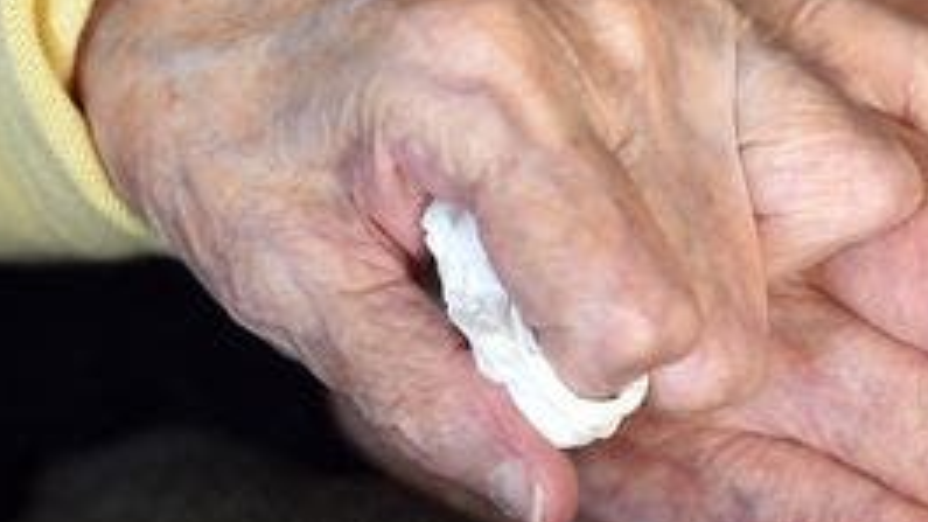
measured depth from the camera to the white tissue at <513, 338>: 491 mm.
